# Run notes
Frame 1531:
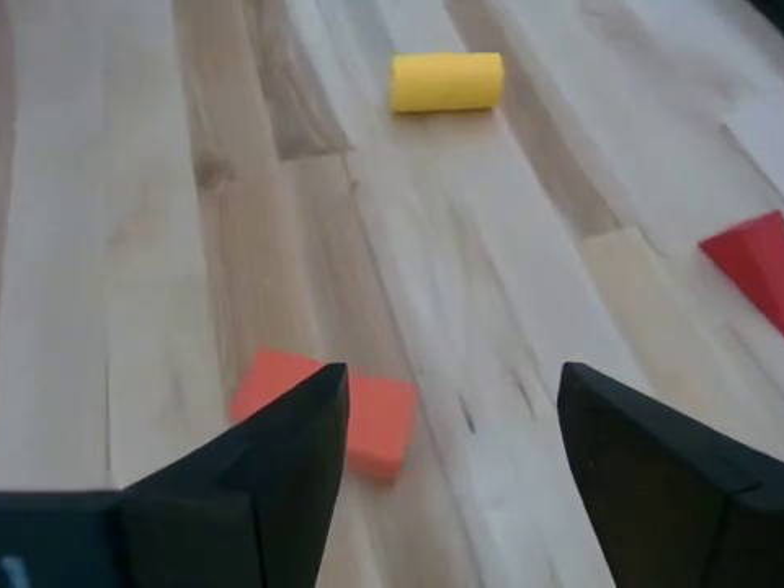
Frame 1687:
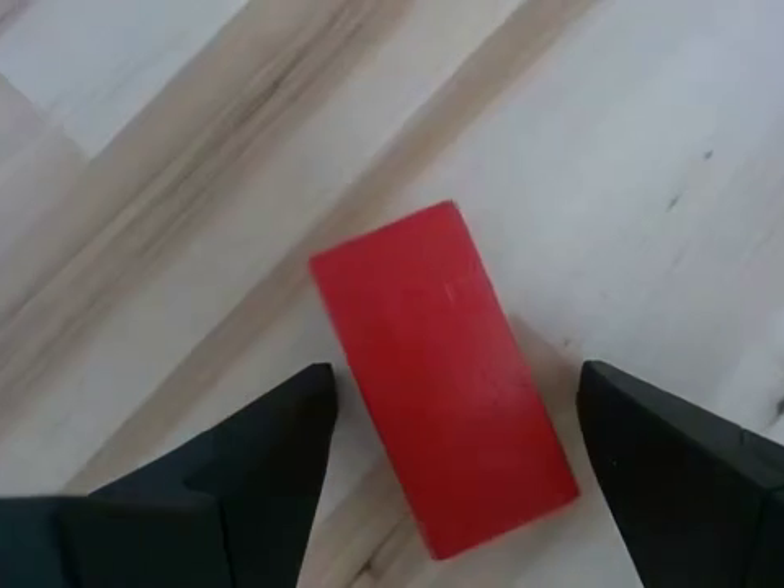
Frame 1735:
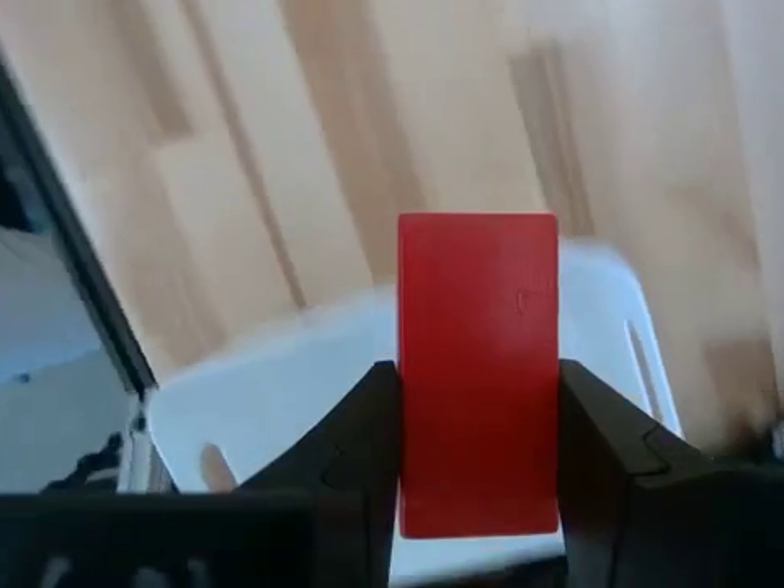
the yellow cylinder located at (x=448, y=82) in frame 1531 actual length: 2.4 inches
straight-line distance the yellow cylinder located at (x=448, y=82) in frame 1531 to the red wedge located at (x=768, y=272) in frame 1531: 7.3 inches
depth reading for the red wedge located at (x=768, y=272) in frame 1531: 9.7 inches
